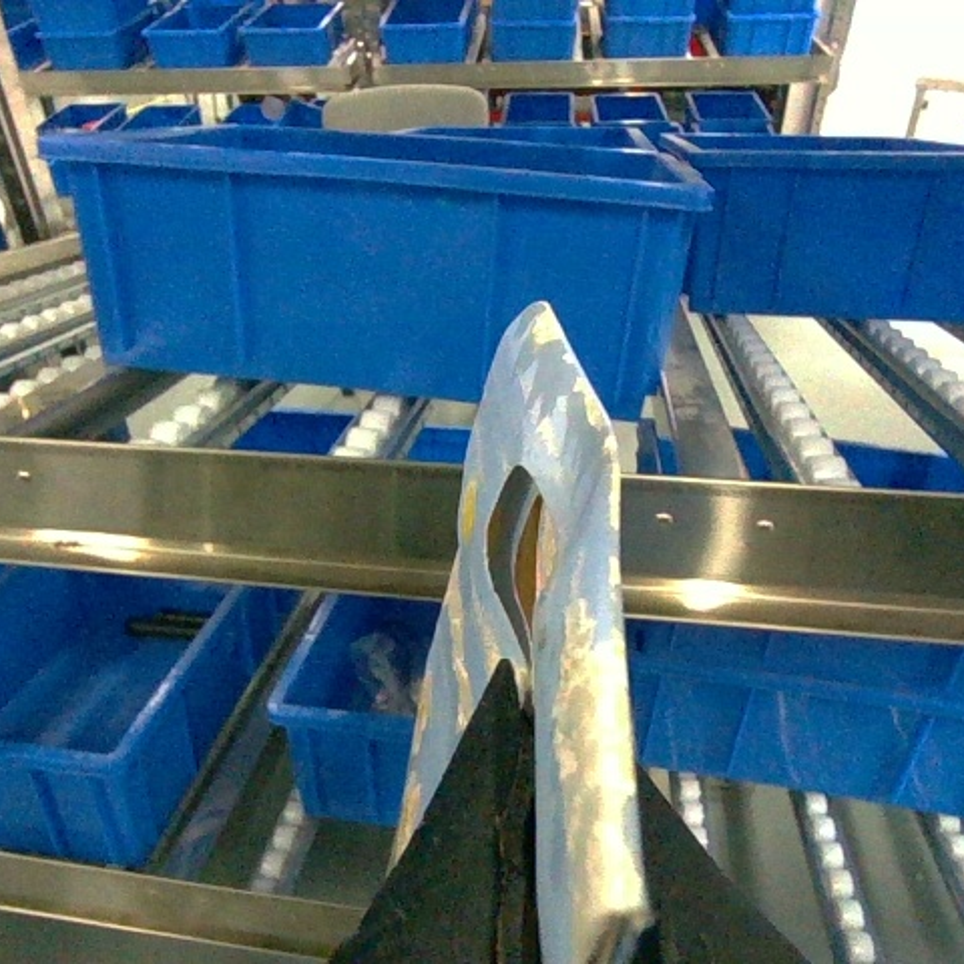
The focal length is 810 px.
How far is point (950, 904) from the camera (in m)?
0.887
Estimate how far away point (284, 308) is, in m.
0.607
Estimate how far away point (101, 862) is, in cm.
89.2
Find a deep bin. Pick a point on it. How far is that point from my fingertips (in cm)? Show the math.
Where the fingertips would meet: at (532, 684), depth ≈ 10.1 cm
Deep bin: at (332, 209), depth ≈ 55.9 cm
Forward = object depth - fingertip depth = 55.9 - 10.1 = 45.8 cm
Right of the fingertips ≈ -9.9 cm
Down from the fingertips ≈ -22.7 cm
Straight-line distance = sqrt(forward^2 + right^2 + down^2) = sqrt(45.8^2 + (-9.9)^2 + (-22.7)^2) = 52.1 cm
